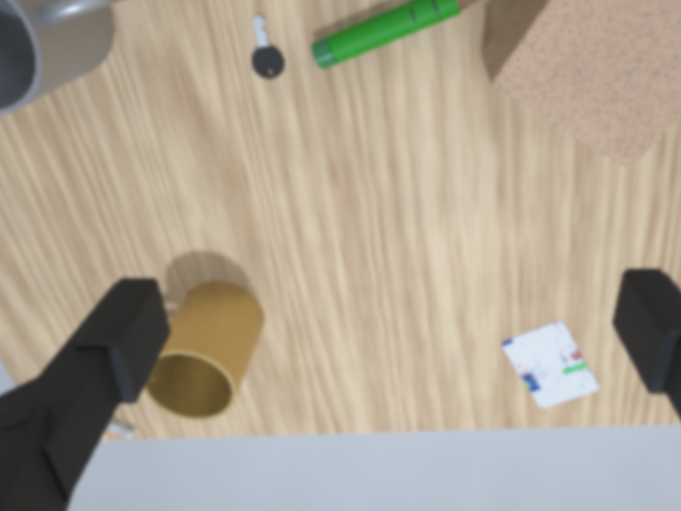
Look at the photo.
* **the card at (550, 365) ↔ the key at (267, 53) distance:** 34.0 centimetres.
* **the card at (550, 365) camera depth:** 47.6 centimetres.
* **nearer the camera, the spot at pixel (566, 451) or the key at (267, 53):** The key at (267, 53).
* **3D dist the marker at (401, 21) to the spot at pixel (239, 398):** 37.5 centimetres.
* **lens-to-marker at (401, 21) distance:** 31.9 centimetres.
* **distance from the spot at pixel (154, 486) to the spot at pixel (191, 1):** 187.7 centimetres.
* **camera range to the spot at pixel (216, 80):** 37.5 centimetres.
